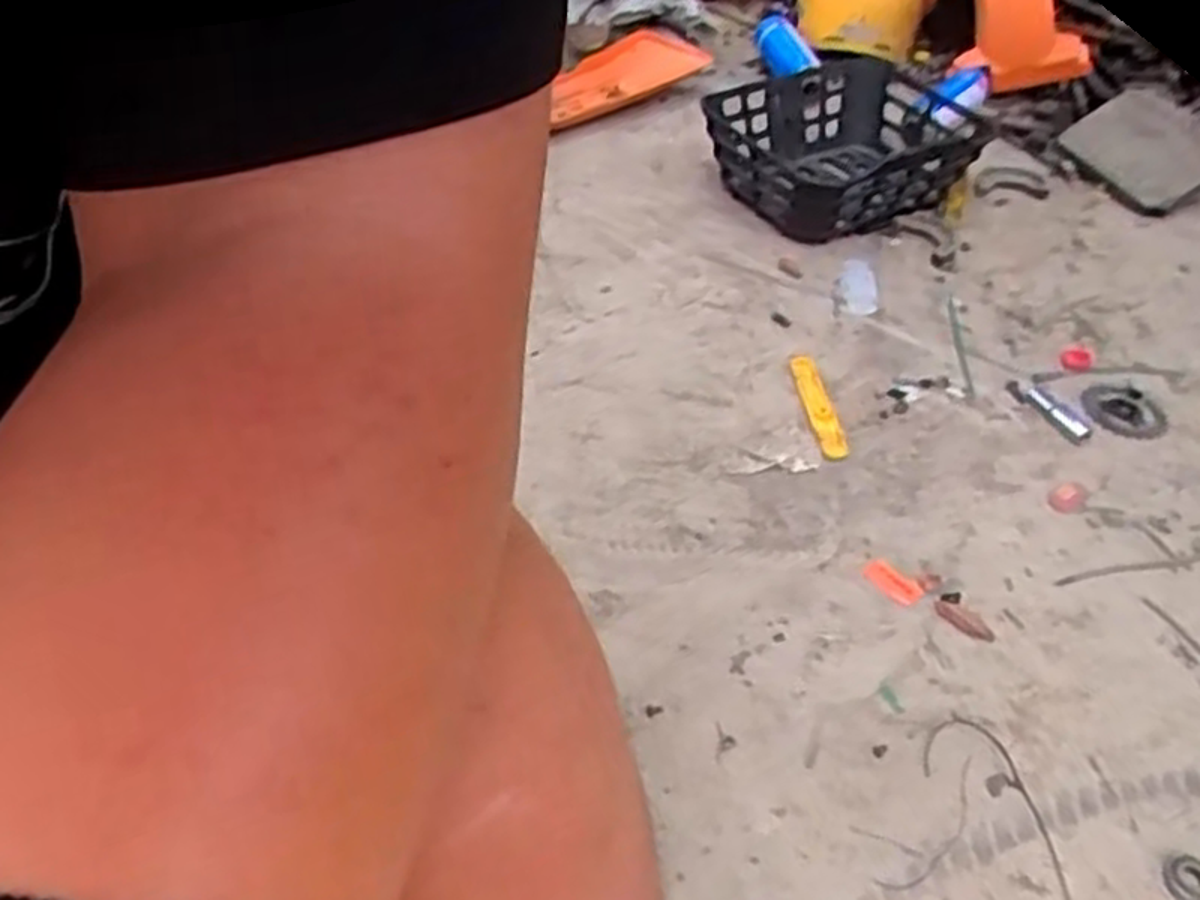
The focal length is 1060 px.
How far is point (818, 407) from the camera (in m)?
1.091
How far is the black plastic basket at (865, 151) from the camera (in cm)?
139.1
